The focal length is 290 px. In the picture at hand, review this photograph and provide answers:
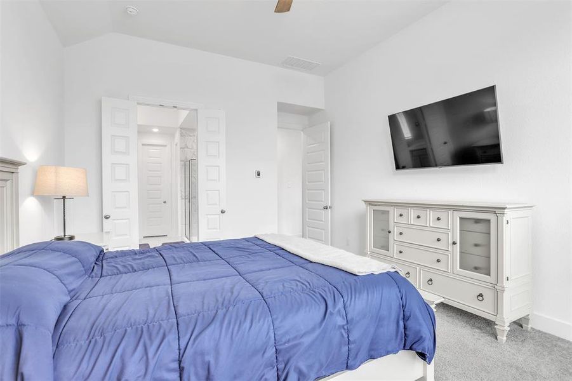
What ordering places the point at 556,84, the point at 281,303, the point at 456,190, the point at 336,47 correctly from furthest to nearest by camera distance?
the point at 336,47
the point at 456,190
the point at 556,84
the point at 281,303

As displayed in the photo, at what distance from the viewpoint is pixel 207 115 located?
399cm

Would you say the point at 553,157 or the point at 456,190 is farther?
the point at 456,190

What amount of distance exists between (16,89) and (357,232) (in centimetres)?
397

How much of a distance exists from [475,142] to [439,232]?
906 mm

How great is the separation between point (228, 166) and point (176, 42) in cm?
177

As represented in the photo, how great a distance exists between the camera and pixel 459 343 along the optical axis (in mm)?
2158

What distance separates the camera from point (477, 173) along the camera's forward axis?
9.15 feet

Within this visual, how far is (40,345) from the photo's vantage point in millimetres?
870

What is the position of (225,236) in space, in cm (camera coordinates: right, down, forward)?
(-89, 67, 416)

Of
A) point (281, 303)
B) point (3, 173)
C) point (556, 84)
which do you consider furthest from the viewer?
point (556, 84)

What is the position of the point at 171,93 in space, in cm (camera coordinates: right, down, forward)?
(-153, -131, 384)

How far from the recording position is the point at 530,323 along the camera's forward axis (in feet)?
7.82

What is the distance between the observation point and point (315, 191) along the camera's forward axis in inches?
197

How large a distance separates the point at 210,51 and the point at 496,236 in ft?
13.2

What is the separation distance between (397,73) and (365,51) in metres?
0.72

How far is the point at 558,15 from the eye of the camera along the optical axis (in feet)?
7.42

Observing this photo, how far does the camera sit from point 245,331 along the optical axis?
1118 mm

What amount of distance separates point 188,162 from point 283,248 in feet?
14.8

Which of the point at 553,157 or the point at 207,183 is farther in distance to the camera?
the point at 207,183

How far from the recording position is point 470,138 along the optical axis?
2711mm

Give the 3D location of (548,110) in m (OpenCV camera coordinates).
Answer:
(2.13, -0.65, 2.31)

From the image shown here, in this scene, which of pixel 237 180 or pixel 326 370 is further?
pixel 237 180
